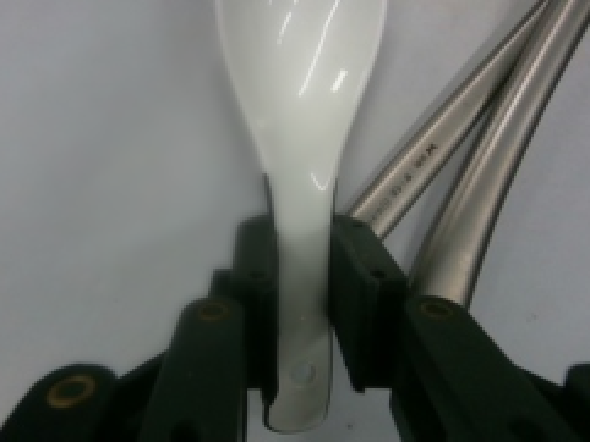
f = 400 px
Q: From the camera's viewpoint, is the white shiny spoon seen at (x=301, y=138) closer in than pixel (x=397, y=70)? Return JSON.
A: {"result": true}
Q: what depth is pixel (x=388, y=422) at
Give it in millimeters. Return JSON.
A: {"result_mm": 120}
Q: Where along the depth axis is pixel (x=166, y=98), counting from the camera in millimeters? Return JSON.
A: {"result_mm": 115}
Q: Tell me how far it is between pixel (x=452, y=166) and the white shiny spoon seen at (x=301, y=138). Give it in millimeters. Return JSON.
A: {"result_mm": 57}
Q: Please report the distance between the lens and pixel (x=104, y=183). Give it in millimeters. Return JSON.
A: {"result_mm": 114}
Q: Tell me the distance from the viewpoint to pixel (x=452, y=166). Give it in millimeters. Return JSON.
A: {"result_mm": 120}
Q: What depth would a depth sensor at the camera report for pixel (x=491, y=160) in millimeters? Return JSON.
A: {"result_mm": 119}
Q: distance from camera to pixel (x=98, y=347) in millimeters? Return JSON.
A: {"result_mm": 114}
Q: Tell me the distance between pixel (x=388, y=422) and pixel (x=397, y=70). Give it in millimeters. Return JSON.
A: {"result_mm": 104}
